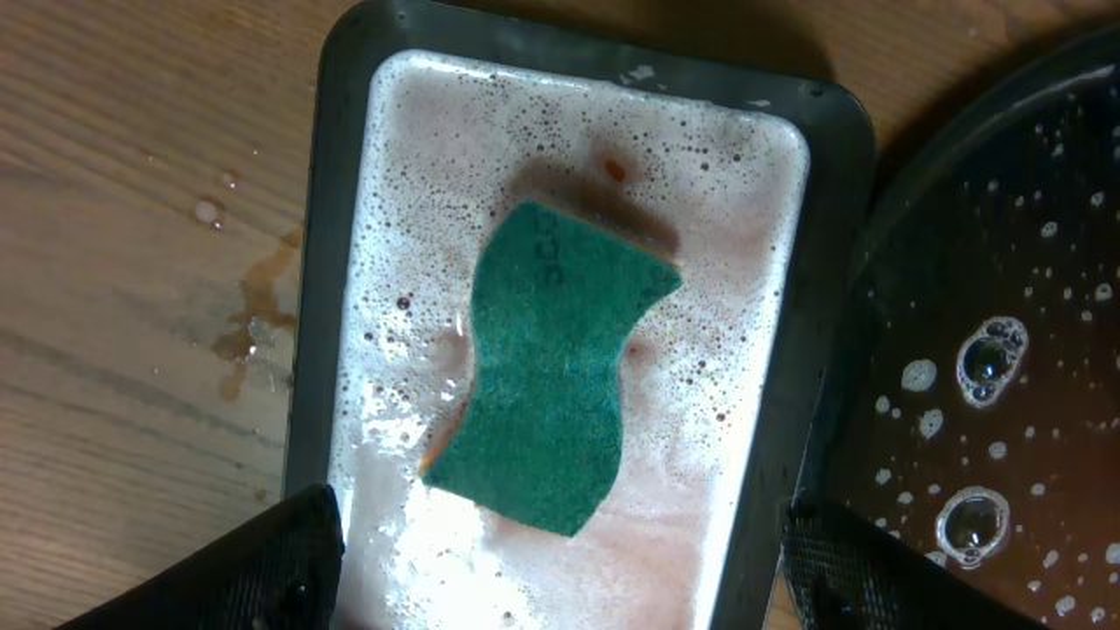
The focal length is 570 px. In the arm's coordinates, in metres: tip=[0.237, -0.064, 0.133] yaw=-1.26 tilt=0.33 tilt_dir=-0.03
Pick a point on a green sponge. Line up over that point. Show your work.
Green sponge: at (552, 366)
Spot straight below the gripper: (524, 360)
Offset right in the image ≈ 0.010 m
Offset up in the image ≈ -0.002 m
Image right, in the arm's axes = (cos(yaw), sin(yaw)) = (cos(-1.26), sin(-1.26)) = (0.306, -0.952)
Image up, in the arm's axes = (-sin(yaw), cos(yaw)) = (0.952, 0.306)
Move = offset right × image right + offset up × image up = 0.010 × (0.306, -0.952) + (-0.002) × (0.952, 0.306) = (0.001, -0.010) m
Target = tip + move = (0.237, -0.064) + (0.001, -0.010) = (0.238, -0.074) m
Distance to move = √(0.001² + (-0.010)²) = 0.010 m
Lined up before the move (within 0.02 m)? 0.010 < 0.02, so yes
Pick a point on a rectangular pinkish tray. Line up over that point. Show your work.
Rectangular pinkish tray: at (329, 263)
Spot straight below the gripper: (524, 360)
Offset right in the image ≈ -0.072 m
Offset up in the image ≈ 0.035 m
Image right, in the arm's axes = (cos(yaw), sin(yaw)) = (cos(-1.26), sin(-1.26)) = (0.306, -0.952)
Image up, in the arm's axes = (-sin(yaw), cos(yaw)) = (0.952, 0.306)
Move = offset right × image right + offset up × image up = -0.072 × (0.306, -0.952) + 0.035 × (0.952, 0.306) = (0.011, 0.079) m
Target = tip + move = (0.237, -0.064) + (0.011, 0.079) = (0.248, 0.015) m
Distance to move = √(0.011² + 0.079²) = 0.080 m
Lined up before the move (within 0.02 m)? 0.080 ≥ 0.02, so no
